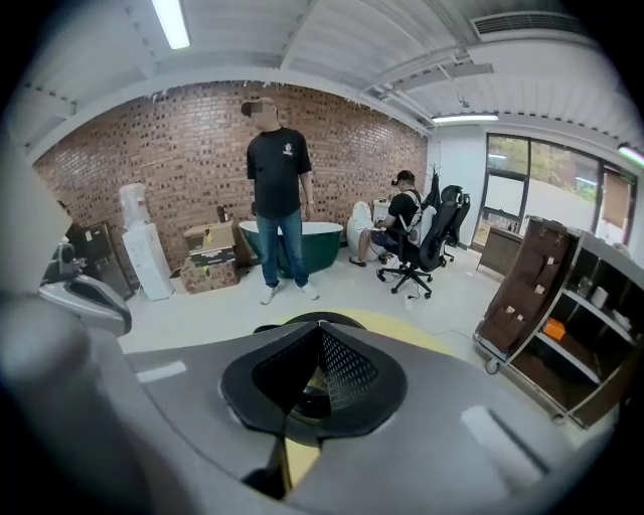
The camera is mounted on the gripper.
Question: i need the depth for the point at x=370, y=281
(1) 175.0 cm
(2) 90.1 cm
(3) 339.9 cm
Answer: 1

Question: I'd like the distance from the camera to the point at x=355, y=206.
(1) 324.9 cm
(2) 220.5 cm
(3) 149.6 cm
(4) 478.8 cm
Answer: 2

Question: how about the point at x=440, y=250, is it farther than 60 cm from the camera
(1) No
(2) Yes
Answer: 2

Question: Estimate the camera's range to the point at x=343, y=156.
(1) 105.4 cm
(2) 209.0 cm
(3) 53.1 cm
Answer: 2

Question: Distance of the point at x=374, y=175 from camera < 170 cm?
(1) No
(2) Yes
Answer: 1

